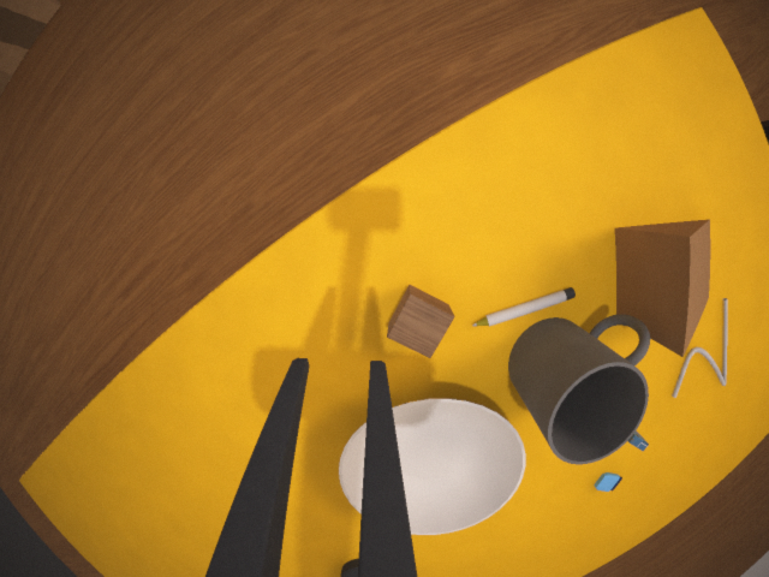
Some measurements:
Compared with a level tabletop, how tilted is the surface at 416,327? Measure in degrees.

0 deg.

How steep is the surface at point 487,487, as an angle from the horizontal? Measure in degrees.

48 deg.

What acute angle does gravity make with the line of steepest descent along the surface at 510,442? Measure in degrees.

34 deg.

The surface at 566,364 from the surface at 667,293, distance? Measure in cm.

10.9 cm.

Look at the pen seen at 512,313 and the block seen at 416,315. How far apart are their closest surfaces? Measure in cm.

2.8 cm.

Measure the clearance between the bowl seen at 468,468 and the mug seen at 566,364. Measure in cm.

2.1 cm.

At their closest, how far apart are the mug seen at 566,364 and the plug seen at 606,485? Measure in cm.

15.9 cm.

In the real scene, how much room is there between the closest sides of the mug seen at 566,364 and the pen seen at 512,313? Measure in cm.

1.3 cm.

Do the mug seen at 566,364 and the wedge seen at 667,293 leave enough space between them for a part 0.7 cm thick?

Yes.

